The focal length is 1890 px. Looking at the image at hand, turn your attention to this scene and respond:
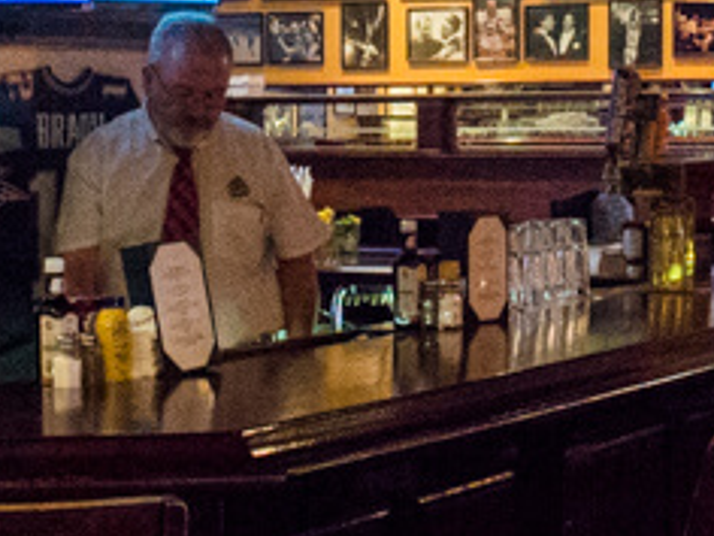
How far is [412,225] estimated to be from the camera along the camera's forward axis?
3751 mm

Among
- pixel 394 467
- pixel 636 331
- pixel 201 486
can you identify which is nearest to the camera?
pixel 201 486

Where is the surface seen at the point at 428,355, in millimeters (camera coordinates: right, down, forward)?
(128, 156, 3390)

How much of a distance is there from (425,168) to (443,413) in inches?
271

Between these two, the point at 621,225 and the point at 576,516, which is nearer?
the point at 576,516

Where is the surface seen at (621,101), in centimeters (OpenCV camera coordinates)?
(67, -42, 477)

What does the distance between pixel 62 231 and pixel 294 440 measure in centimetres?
230

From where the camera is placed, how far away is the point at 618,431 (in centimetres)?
360

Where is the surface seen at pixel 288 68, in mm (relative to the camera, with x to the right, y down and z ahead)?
(-472, -1393, 13186)

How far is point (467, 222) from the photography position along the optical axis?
486 centimetres

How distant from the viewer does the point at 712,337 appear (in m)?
3.79

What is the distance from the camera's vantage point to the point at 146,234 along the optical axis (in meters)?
4.71

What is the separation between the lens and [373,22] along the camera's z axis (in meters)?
12.8

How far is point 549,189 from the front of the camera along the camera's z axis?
9.34 m

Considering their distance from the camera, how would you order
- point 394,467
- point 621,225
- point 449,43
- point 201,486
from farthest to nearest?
point 449,43 > point 621,225 > point 394,467 > point 201,486

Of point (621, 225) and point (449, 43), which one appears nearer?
point (621, 225)

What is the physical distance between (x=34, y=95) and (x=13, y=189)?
277 mm

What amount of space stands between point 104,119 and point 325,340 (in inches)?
83.4

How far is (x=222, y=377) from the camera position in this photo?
10.2 ft

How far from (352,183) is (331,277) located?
3.82m

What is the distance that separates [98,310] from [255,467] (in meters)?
0.59

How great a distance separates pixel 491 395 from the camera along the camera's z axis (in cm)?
303
